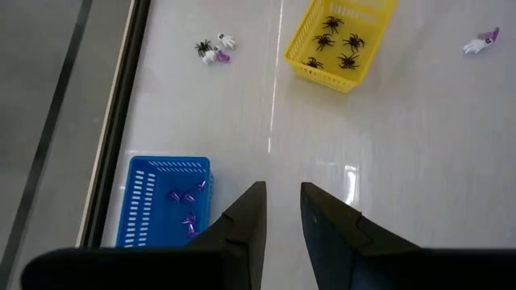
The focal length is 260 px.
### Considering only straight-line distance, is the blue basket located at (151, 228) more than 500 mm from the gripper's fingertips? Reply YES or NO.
NO

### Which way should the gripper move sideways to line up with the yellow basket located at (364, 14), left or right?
right

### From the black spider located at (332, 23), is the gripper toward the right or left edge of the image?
left

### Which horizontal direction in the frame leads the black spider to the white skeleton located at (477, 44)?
right

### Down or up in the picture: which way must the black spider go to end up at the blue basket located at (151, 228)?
down

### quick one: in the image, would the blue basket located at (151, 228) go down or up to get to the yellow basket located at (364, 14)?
up

